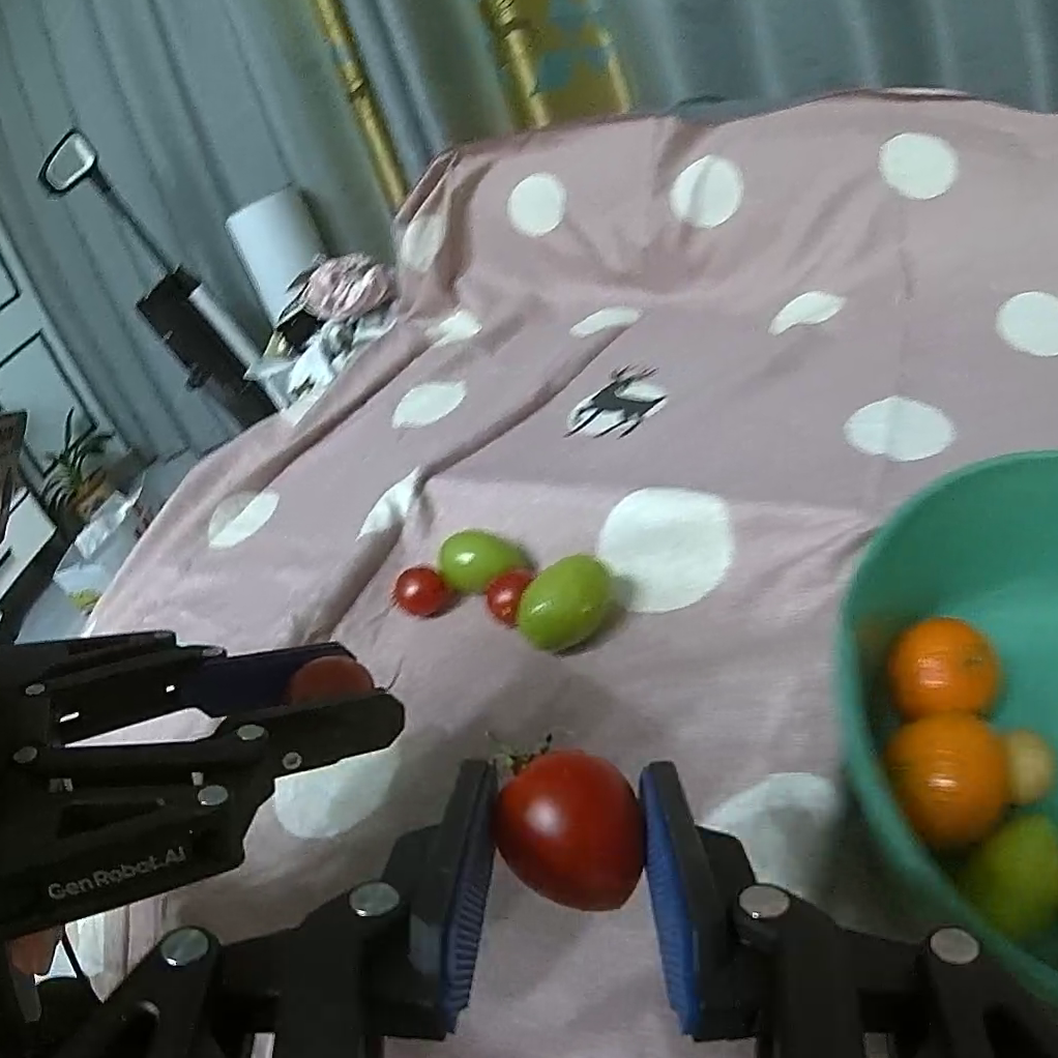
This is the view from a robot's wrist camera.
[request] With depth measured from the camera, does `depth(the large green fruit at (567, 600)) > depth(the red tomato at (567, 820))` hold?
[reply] yes
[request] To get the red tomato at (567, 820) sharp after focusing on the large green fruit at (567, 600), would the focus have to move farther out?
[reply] no
